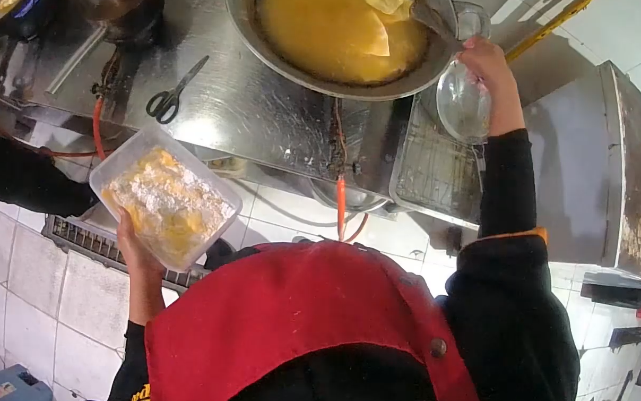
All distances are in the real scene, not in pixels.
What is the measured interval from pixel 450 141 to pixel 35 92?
1.185 meters

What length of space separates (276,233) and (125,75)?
33.92 inches

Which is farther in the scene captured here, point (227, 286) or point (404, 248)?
point (404, 248)

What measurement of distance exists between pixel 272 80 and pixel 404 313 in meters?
0.656

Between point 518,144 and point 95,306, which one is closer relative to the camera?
point 518,144

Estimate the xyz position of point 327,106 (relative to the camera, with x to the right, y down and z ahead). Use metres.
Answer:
(0.020, -0.212, 0.728)

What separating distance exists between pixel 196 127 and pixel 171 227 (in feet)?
0.971

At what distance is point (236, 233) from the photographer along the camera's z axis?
131.4 cm

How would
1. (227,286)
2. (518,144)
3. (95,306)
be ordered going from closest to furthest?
(227,286), (518,144), (95,306)

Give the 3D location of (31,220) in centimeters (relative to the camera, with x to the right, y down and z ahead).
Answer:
(-141.5, 13.2, 115.2)

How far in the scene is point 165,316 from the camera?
259 mm

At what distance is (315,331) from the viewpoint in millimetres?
179

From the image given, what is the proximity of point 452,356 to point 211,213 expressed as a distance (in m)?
0.456

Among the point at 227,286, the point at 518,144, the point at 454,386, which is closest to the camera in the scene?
the point at 454,386

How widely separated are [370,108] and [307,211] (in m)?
0.707

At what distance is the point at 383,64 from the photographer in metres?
0.572

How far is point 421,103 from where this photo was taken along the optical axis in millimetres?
770

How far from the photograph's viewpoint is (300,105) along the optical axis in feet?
2.401

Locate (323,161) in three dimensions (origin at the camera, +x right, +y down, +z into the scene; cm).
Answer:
(0.6, -8.6, 72.6)

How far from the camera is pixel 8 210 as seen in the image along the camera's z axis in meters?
1.118

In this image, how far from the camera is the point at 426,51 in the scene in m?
0.596

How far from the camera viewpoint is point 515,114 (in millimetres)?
367
